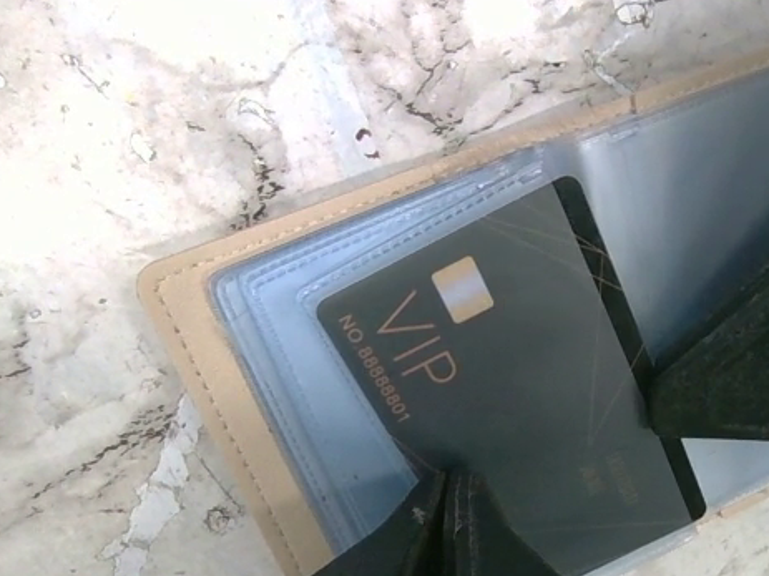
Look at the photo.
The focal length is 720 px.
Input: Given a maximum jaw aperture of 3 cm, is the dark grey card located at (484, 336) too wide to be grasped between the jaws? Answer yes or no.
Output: yes
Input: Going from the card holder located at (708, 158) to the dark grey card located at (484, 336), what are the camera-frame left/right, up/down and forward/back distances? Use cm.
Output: left 4.7 cm, down 3.8 cm, back 0.7 cm
